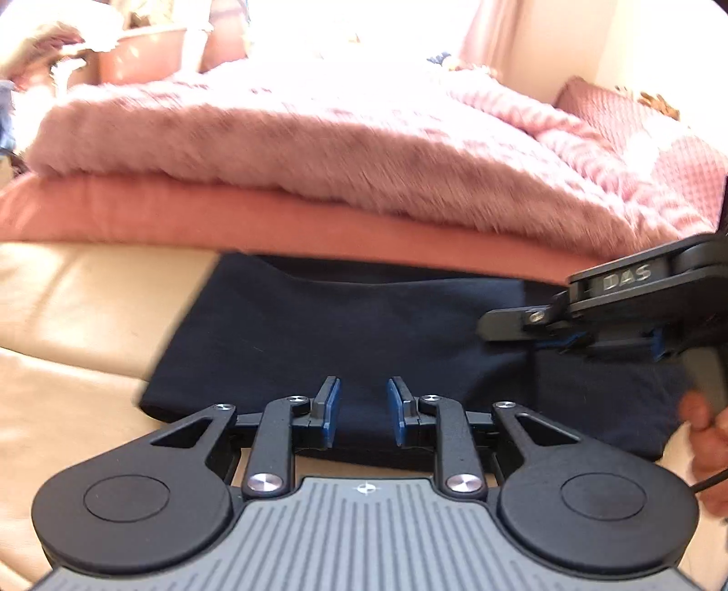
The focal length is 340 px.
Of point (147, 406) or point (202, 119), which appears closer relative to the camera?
point (147, 406)

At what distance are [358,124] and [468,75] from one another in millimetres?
1562

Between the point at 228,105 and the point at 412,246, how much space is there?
0.27 metres

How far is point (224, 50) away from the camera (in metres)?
1.39

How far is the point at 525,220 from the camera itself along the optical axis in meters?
0.42

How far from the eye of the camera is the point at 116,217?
0.972 ft

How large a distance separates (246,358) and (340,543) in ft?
0.55

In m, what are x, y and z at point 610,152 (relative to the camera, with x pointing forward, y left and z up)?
(0.886, -0.890, 0.536)

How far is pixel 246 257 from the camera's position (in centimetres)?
26.0

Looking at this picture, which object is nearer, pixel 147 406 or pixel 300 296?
pixel 147 406

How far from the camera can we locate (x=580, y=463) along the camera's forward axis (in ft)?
0.19

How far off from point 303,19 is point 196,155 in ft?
6.76

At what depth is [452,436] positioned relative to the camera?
3.04 inches

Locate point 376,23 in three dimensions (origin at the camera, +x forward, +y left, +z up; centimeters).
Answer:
(170.1, -8.6, 186.9)

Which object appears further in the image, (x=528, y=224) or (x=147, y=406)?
(x=528, y=224)

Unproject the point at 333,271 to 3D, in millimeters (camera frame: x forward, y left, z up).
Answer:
(301, 27, 27)

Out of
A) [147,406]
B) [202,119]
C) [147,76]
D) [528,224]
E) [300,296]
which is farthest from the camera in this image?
[147,76]

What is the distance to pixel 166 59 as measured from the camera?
1102 millimetres

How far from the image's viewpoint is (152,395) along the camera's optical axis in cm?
16.2

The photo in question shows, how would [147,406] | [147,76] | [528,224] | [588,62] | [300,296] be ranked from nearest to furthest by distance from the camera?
[147,406], [300,296], [528,224], [147,76], [588,62]

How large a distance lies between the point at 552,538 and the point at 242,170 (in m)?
0.38

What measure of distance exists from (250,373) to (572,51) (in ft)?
8.69

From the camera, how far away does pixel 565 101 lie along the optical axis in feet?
5.65
